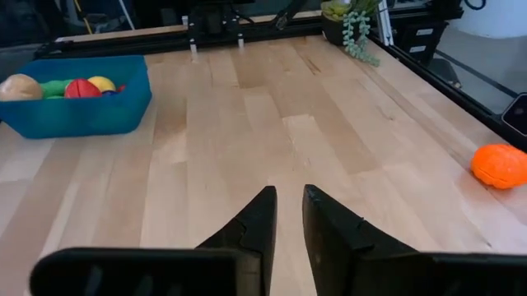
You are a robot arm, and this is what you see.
1. If a waterline drawn on the image rose steadily from its bottom edge, which of the orange ribbed toy pumpkin or the blue tupperware would it reach last?
A. the orange ribbed toy pumpkin B. the blue tupperware
B
2. In top-left-origin pixel coordinates, would checking whether the y of the blue tupperware is below the y of the orange ribbed toy pumpkin numerically return true?
A. yes B. no
A
3. To push the blue tupperware away from the orange ribbed toy pumpkin, which side of the blue tupperware does my hand go on, left or right, from the camera's view?
A. right B. left
A
4. Quick one: tapping the blue tupperware to move it farther from the orange ribbed toy pumpkin. right or left side, as seen in the image?
A. right B. left
A
